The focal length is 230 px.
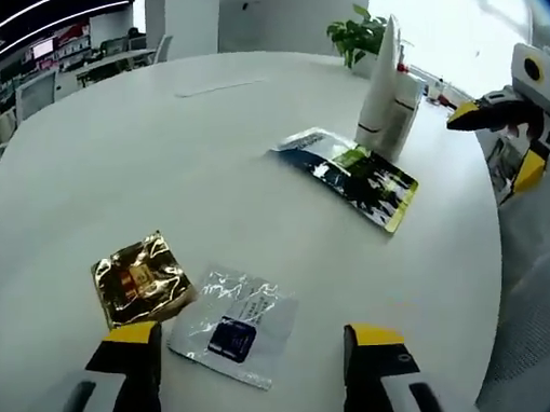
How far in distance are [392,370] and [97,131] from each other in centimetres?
43.4

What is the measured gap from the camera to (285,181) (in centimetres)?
21.7

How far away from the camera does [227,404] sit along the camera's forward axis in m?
0.084

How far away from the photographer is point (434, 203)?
0.767 ft

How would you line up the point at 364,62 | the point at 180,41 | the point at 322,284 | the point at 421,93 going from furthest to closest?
the point at 180,41
the point at 364,62
the point at 421,93
the point at 322,284

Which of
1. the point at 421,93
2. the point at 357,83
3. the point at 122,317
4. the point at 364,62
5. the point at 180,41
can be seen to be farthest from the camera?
the point at 180,41

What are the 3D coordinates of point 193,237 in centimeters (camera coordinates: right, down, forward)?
(-5.9, 2.3, 15.8)

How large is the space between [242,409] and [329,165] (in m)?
0.227

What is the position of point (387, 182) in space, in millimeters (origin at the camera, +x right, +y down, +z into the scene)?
(127, -28, 237)

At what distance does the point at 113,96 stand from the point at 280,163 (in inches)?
18.99

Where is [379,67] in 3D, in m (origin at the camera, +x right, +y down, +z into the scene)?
(0.122, -0.158, 0.206)

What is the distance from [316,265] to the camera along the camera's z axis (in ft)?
0.509

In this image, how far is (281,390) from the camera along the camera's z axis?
3.69 inches

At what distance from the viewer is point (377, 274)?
0.155 meters

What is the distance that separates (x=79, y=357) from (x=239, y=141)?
26.2 centimetres

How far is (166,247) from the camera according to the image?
0.490 ft

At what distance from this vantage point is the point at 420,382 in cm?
4.9

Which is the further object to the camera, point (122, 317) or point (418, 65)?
point (418, 65)

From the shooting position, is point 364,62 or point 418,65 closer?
point 364,62

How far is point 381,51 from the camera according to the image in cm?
19.1

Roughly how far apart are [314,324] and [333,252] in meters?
0.057

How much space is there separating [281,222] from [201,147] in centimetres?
13.7
